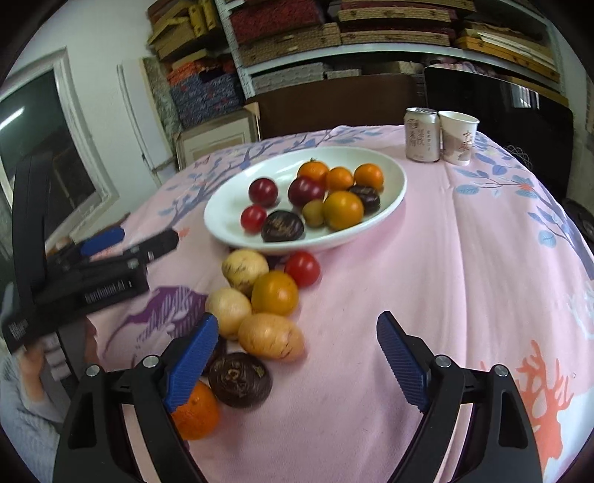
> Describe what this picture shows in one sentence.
A gripper with blue-padded fingers reaches over a table with a pink patterned cloth, where assorted round fruits or vegetables sit on a white plate and beside it, with a can and a paper cup behind.
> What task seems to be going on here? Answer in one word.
Sorting
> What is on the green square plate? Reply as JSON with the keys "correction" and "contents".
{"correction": "The plate is white and rounded, not green and square.", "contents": "small orange, dark red and dark wrinkled round fruits, plus a small yellow-green one"}
> I'd like to know the distance between the orange at (195, 414) and the dark passion fruit at (240, 379).
Roughly 3.9 cm.
